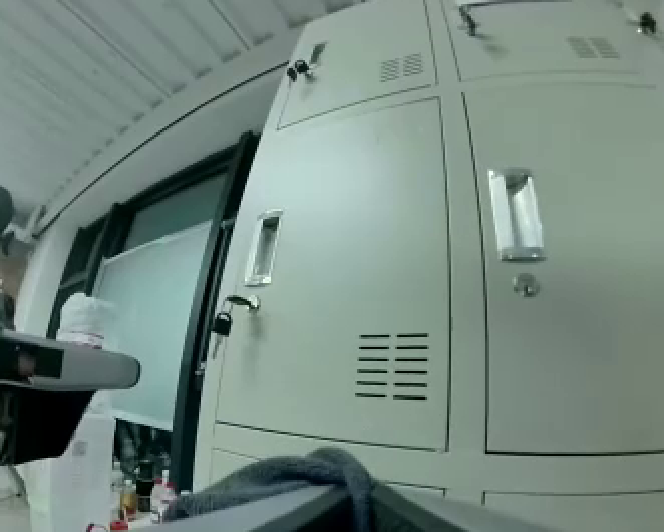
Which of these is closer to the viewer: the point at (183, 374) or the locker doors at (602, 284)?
I'd say the locker doors at (602, 284).
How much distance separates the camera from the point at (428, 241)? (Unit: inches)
12in, roughly.
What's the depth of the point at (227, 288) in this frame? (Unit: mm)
Roughly 393mm.
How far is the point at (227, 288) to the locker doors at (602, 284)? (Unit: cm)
Roughly 41cm in a straight line.
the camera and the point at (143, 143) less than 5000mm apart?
Yep.
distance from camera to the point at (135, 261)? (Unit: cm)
Close to 229cm.
